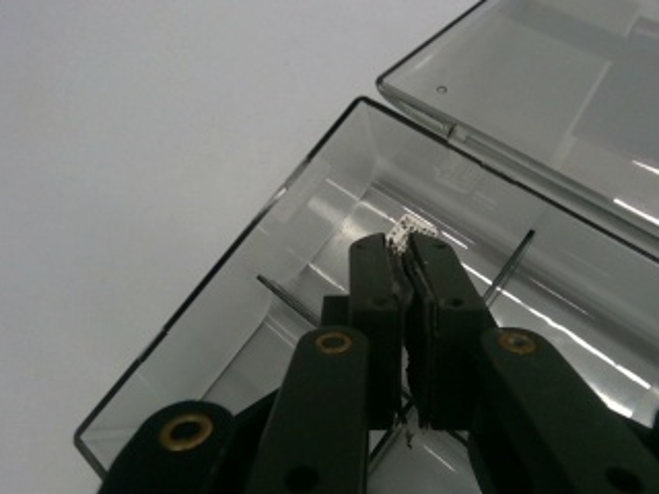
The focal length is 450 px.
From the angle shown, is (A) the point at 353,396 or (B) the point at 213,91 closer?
(A) the point at 353,396

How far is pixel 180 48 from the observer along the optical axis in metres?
0.224

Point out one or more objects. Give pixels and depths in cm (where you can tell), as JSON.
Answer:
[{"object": "clear plastic box", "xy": [264, 270]}, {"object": "thin divider", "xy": [509, 270], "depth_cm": 14.3}, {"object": "lid", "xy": [647, 114], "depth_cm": 15.4}]

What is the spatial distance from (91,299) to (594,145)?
0.202 metres

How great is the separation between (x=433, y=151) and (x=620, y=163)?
0.075 meters

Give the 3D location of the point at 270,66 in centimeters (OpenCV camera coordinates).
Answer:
(-2.6, -8.2, 20.6)

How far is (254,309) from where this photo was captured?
153 millimetres

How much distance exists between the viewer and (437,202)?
0.513ft

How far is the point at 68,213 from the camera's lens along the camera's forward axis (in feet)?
0.672

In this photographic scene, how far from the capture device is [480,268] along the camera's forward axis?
0.483 feet

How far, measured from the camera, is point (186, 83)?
0.214 m

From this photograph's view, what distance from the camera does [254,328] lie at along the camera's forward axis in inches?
6.29

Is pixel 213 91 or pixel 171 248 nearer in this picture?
pixel 171 248

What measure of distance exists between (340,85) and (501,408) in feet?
0.532

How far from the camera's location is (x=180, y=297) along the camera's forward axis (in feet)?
0.583

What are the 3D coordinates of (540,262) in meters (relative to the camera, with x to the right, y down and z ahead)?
(0.068, 0.005, 0.139)

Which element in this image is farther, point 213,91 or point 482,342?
point 213,91

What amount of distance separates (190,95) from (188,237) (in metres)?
0.071
